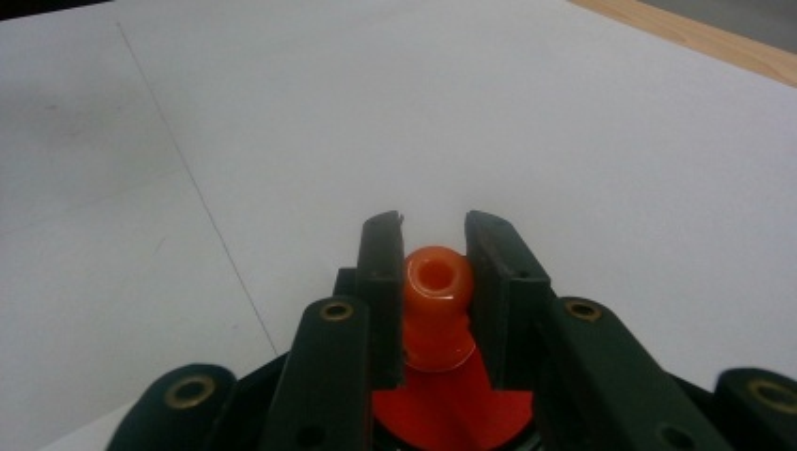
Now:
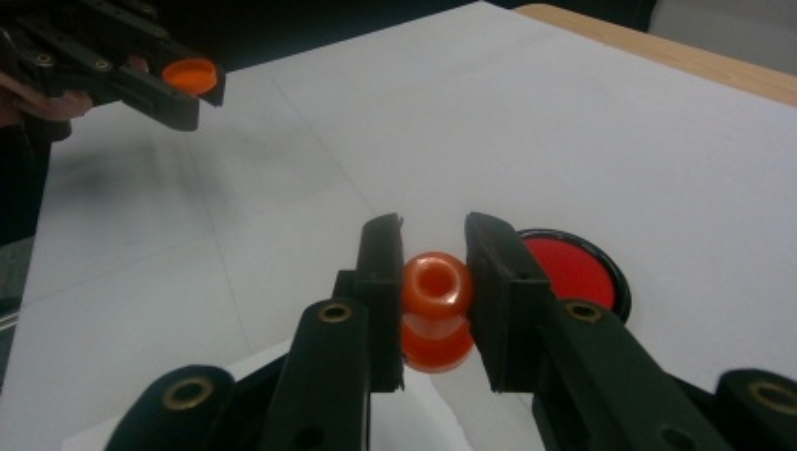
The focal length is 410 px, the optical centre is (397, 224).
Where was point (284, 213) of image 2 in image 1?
[76, 223]
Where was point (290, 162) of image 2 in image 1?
[108, 141]
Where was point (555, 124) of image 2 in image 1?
[481, 92]
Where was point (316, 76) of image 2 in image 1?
[178, 19]
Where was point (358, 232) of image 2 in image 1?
[182, 254]
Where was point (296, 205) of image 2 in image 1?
[97, 210]
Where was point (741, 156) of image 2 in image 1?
[709, 139]
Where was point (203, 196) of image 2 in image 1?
out of view
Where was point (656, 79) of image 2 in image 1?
[606, 37]
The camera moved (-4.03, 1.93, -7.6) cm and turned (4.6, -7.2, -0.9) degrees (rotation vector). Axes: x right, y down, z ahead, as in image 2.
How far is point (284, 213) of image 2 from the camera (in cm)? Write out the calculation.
Match in image 1: (76, 223)
Lens distortion: small
With the camera's turn undone = (76, 223) rotated by (-4.6, 7.2, 0.9) degrees = (151, 250)
Parallax in x = 151 - 284 = -133 px
Pixels from centre = 151 - 397 = -246 px
Depth = (focal length × move right - pixels from centre × move ahead) / parallax = (410 × (-4.03) - (-246) × (-7.6)) / (-133) = (-1652.3 - 1869.6) / (-133) = -3521.9 / (-133) = 26.5 cm
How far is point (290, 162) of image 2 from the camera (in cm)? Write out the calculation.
Match in image 1: (108, 141)
Lens distortion: small
With the camera's turn undone = (108, 141) rotated by (-4.6, 7.2, 0.9) degrees = (183, 176)
Parallax in x = 183 - 290 = -107 px
Pixels from centre = 183 - 397 = -214 px
Depth = (focal length × move right - pixels from centre × move ahead) / parallax = (410 × (-4.03) - (-214) × (-7.6)) / (-107) = (-1652.3 - 1626.4) / (-107) = -3278.7 / (-107) = 30.6 cm
